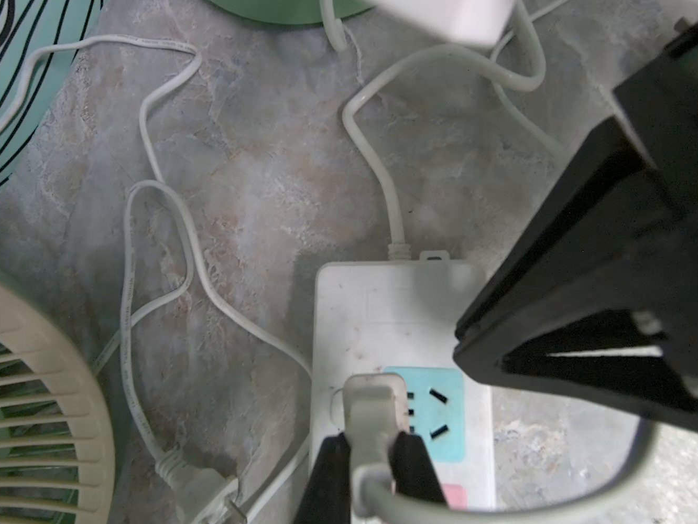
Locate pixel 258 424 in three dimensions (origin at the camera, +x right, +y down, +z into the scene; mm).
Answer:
(-47, 79, 191)

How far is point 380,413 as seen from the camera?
0.099 m

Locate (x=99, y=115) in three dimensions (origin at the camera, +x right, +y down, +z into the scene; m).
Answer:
(-0.167, -0.093, 0.247)

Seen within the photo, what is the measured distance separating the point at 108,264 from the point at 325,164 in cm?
14.5

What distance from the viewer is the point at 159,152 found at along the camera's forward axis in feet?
0.757

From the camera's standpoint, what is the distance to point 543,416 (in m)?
0.162

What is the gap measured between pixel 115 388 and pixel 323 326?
0.137 meters

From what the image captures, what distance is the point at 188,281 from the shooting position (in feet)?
0.687

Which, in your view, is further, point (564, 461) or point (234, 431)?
point (234, 431)

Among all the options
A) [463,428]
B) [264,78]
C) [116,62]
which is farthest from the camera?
[116,62]

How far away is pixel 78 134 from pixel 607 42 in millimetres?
331

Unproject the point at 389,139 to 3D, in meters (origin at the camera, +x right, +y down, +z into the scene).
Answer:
(0.024, -0.066, 0.198)

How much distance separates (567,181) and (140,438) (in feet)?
0.775

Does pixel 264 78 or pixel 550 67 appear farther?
pixel 264 78

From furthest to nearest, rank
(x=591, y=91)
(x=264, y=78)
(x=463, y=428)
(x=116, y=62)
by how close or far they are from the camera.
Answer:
1. (x=116, y=62)
2. (x=264, y=78)
3. (x=591, y=91)
4. (x=463, y=428)

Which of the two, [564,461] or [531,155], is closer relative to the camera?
[564,461]

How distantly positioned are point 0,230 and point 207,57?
17.4cm

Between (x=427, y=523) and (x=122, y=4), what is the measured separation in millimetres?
339

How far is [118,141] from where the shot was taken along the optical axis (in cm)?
23.9

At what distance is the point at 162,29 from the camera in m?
0.247

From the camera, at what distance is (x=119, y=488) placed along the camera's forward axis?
203mm

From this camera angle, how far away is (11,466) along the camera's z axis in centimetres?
15.5

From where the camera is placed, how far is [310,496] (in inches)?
2.89
